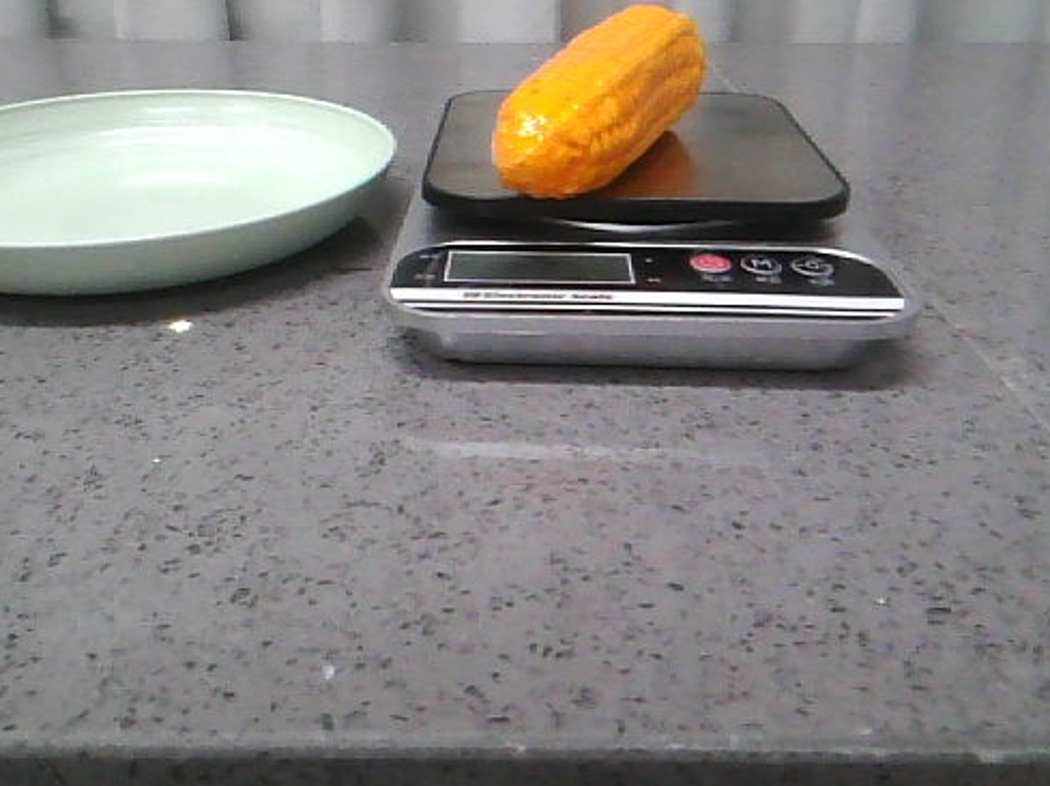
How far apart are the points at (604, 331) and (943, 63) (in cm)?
68.1
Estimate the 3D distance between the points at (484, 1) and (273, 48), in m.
0.170
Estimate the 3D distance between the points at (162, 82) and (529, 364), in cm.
57.3
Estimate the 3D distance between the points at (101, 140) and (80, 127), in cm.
1.1
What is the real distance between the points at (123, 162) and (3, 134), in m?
0.050
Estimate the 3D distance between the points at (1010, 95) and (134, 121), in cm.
66.5
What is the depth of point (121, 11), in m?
0.761
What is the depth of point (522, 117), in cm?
30.0
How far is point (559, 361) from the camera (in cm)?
29.1
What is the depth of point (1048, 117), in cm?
78.0
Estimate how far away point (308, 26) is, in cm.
80.1
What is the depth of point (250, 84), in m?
0.826
